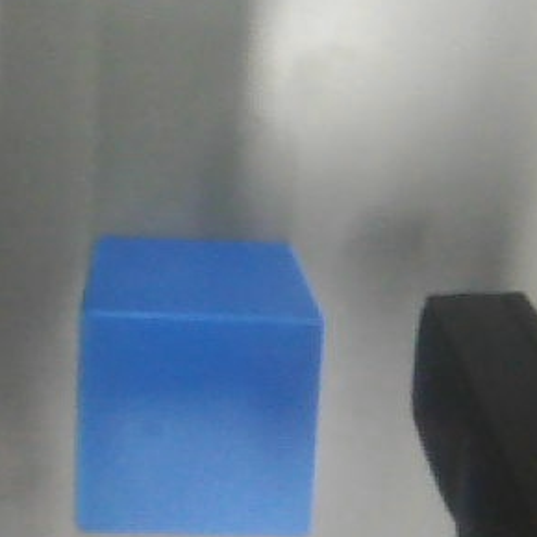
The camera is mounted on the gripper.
Determine whether the blue block is wider than 1.5 centimetres. (Y/N) -> Y
